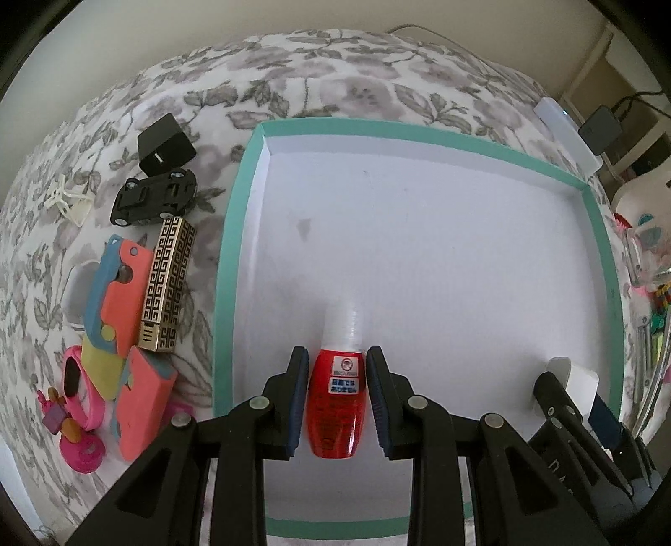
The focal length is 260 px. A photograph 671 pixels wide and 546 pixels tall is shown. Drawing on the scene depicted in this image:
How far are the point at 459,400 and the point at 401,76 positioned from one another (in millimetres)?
270

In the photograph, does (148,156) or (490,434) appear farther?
(148,156)

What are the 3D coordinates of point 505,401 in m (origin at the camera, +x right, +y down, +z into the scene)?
(0.105, 0.069, 0.120)

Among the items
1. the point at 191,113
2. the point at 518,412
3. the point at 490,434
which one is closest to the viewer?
the point at 490,434

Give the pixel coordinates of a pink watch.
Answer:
(79,378)

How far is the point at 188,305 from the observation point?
13.2cm

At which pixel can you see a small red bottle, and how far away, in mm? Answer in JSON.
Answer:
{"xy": [334, 411], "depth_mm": 103}

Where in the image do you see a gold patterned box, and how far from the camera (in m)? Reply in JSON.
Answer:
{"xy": [168, 285], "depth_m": 0.122}

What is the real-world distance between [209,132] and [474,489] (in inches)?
10.16

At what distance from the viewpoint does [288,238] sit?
0.140 metres

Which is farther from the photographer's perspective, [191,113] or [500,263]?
[191,113]

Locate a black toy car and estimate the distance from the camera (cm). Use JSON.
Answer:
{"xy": [155, 195], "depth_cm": 12.6}

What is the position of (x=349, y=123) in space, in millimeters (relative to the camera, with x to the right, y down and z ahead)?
(10, -105, 140)

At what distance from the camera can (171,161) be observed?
0.477ft

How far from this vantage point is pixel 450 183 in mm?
148

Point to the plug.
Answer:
(580, 378)

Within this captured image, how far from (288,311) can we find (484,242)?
125mm

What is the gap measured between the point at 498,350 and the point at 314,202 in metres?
0.140

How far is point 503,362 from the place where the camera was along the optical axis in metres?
0.125

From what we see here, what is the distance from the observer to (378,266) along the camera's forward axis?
0.136m

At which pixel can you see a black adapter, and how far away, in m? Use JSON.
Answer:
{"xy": [166, 145], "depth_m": 0.132}

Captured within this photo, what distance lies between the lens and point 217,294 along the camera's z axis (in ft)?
0.382

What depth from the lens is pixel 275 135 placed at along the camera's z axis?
0.503ft
